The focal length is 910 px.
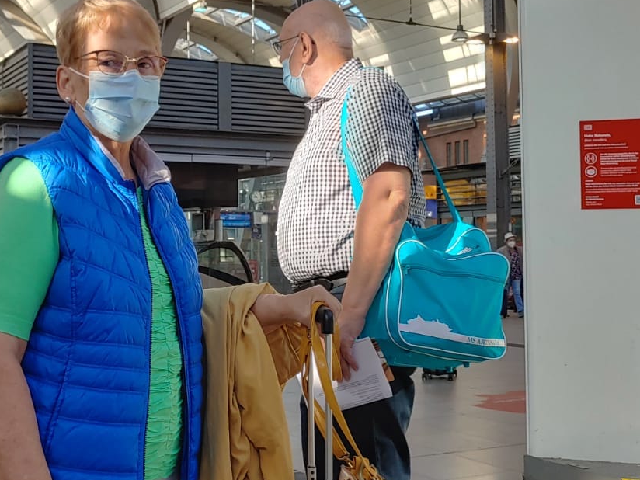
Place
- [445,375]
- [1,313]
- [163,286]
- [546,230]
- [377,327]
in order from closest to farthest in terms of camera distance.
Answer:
[1,313]
[163,286]
[377,327]
[546,230]
[445,375]

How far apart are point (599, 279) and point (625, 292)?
0.41ft

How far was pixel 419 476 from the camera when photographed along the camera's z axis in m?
5.23

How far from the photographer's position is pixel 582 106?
14.6 ft

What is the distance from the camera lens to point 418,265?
6.89ft

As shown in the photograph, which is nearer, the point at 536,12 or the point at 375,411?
the point at 375,411

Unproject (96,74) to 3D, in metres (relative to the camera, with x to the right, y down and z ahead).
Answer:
(-0.42, -0.31, 1.69)

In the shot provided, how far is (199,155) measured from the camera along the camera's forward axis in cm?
1321

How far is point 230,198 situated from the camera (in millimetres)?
14517

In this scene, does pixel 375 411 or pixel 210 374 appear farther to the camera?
pixel 375 411

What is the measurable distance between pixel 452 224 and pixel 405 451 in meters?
0.61

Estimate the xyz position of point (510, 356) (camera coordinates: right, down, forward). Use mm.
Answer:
(2349, 1447, 11776)

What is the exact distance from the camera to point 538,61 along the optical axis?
15.0ft

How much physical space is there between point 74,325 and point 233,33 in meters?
30.2

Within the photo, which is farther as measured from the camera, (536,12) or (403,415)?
(536,12)

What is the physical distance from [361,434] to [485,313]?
478mm

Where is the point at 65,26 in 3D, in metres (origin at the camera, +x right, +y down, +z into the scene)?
(-0.49, -0.42, 1.72)

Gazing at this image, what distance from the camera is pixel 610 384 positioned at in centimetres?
442

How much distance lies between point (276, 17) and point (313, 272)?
26362 millimetres

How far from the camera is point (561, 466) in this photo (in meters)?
4.48

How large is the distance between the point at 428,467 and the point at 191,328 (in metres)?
4.01

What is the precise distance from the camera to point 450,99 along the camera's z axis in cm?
2991

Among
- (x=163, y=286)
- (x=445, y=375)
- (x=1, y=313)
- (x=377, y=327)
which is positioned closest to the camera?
(x=1, y=313)
